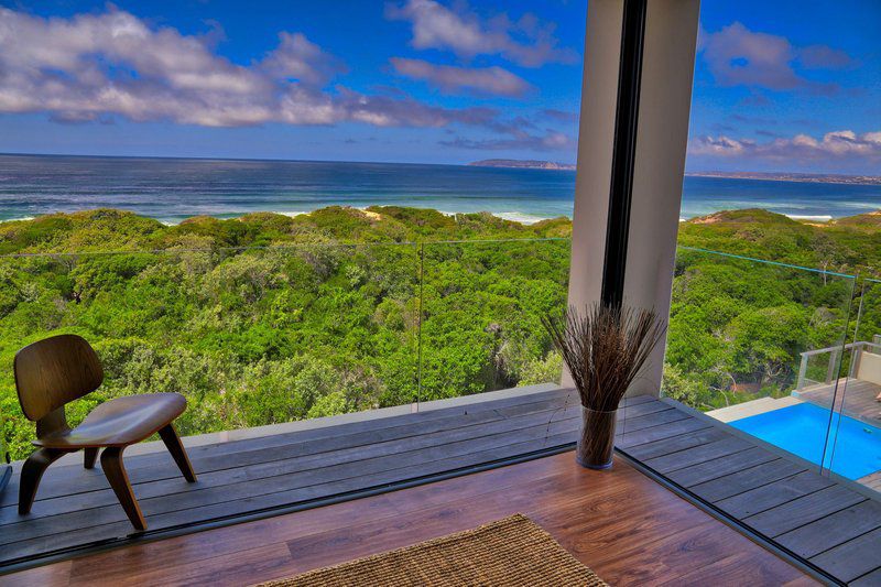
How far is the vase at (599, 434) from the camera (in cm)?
275.2
